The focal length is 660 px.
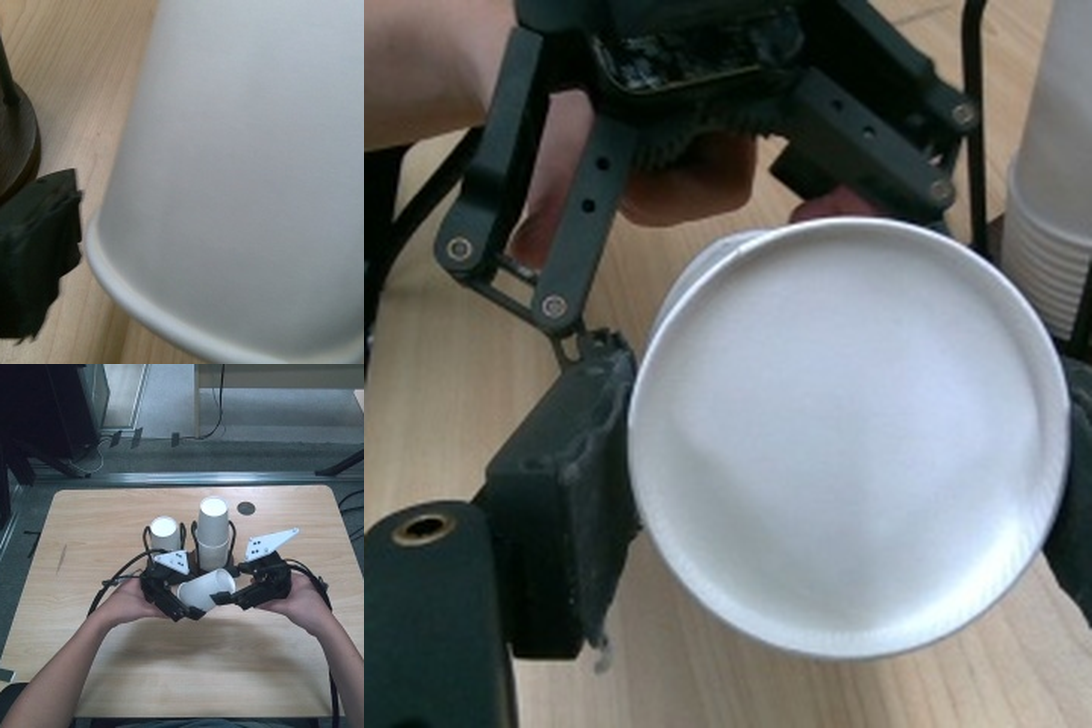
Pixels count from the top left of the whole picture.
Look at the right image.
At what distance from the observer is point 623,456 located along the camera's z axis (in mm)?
85

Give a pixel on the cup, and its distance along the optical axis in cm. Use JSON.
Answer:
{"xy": [844, 432], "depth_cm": 8.3}

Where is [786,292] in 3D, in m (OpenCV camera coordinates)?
(0.007, -0.009, 0.081)

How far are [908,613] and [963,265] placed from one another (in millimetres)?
45

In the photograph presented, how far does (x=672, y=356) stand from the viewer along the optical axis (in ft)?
0.272

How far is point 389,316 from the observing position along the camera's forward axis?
1.221 feet

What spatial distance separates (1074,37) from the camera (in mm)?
175

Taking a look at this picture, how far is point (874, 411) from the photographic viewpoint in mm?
83

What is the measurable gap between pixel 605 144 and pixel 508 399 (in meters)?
0.188

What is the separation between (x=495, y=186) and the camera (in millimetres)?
144

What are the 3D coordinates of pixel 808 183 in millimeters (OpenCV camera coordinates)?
(25, -55, 201)

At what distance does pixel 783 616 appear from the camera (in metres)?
0.083

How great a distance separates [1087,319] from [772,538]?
0.172 m

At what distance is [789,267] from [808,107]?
9.6cm

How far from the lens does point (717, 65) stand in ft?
0.491

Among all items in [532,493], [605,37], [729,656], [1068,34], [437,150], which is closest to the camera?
[532,493]

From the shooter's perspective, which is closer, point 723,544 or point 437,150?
point 723,544

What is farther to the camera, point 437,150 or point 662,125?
point 437,150
